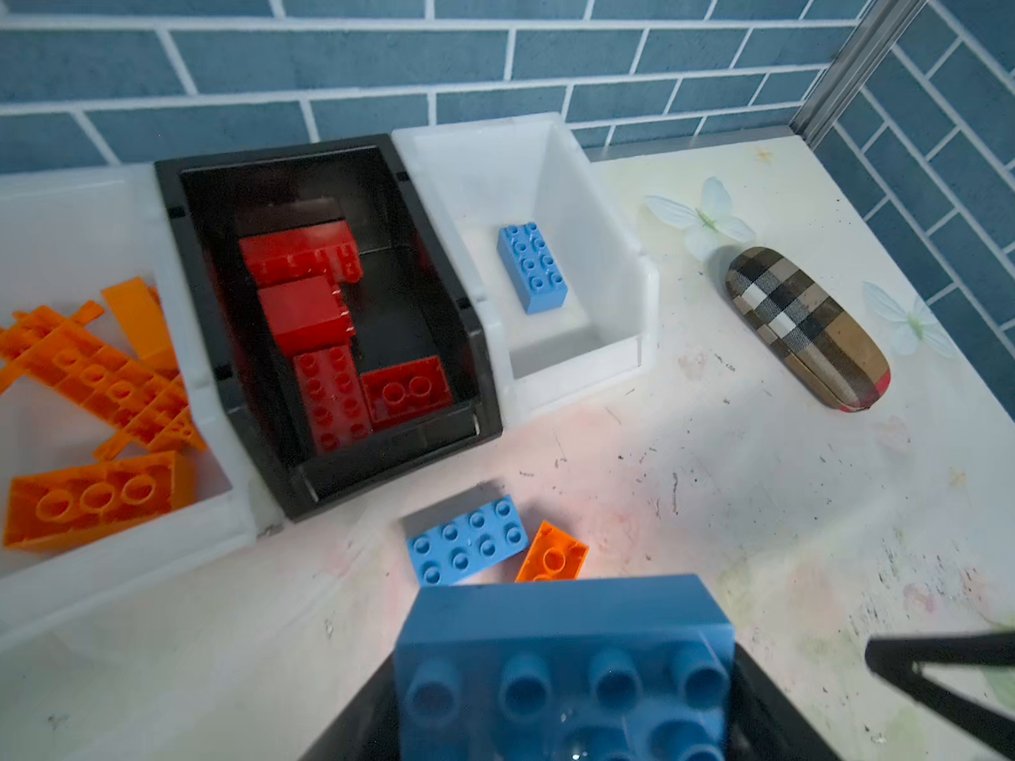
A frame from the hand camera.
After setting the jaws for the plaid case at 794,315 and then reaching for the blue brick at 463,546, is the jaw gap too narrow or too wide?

too wide

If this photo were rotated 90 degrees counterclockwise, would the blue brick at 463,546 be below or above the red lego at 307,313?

above

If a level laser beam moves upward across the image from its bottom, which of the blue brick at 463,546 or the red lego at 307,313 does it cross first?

the blue brick

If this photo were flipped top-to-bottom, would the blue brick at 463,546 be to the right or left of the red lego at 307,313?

right

